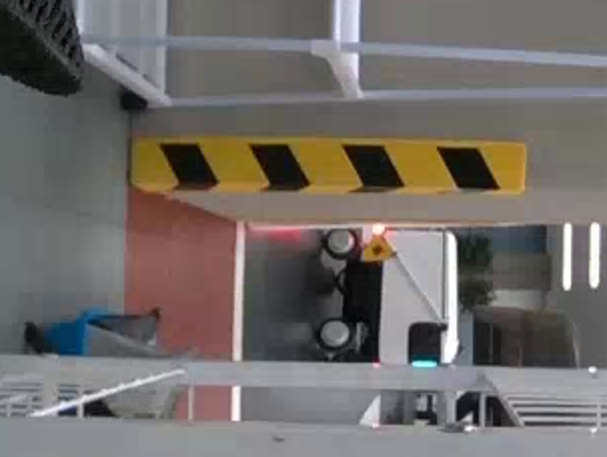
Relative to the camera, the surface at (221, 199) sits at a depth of 1899 mm.
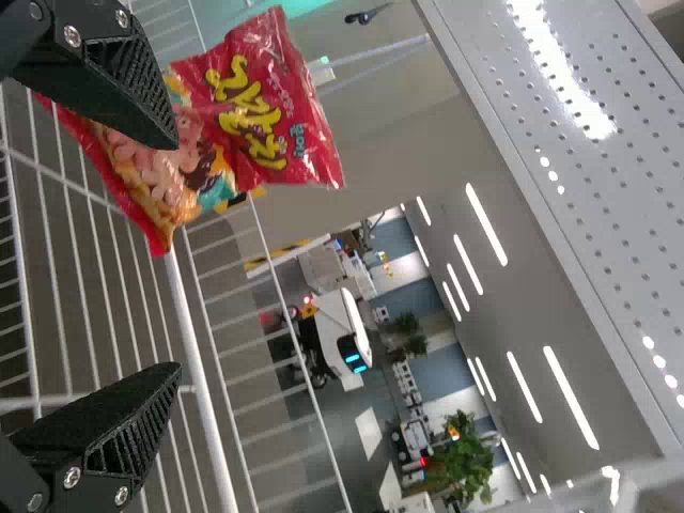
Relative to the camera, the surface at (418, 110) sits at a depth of 1559 mm.
